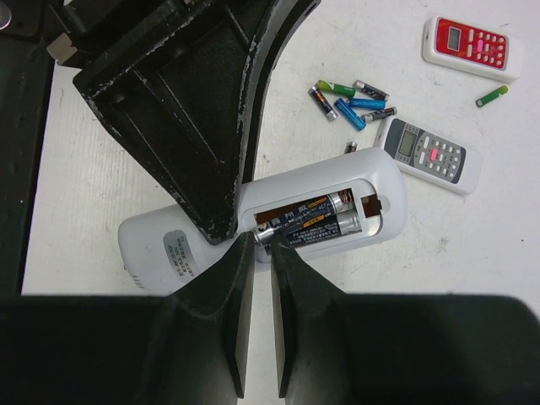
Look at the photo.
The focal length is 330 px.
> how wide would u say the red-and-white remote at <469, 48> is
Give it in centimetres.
5.5 cm
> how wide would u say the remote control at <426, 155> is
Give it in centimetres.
5.3 cm
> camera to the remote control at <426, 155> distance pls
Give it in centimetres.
37.4 cm
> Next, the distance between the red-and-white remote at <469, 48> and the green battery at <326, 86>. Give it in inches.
7.3 in
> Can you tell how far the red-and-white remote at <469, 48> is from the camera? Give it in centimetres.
38.9 cm
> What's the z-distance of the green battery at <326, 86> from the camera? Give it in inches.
14.2 in
